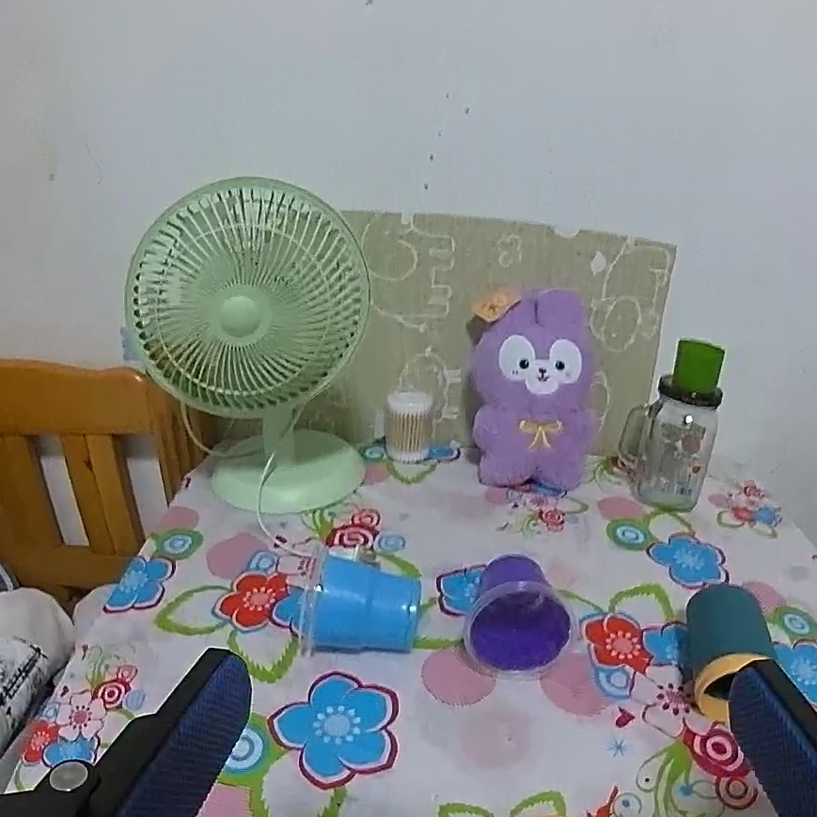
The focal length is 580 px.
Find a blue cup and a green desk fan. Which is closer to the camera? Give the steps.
Blue cup: pixel (361, 604), depth: about 38.0 cm
Green desk fan: pixel (252, 323), depth: about 42.3 cm
Depths: 38.0 < 42.3
Closer: blue cup
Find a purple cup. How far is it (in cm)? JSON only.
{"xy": [514, 623], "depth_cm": 43.9}
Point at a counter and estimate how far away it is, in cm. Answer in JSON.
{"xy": [385, 780], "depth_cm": 31.4}
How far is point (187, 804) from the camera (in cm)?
7.7
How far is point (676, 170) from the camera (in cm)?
58.5
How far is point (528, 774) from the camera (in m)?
0.33
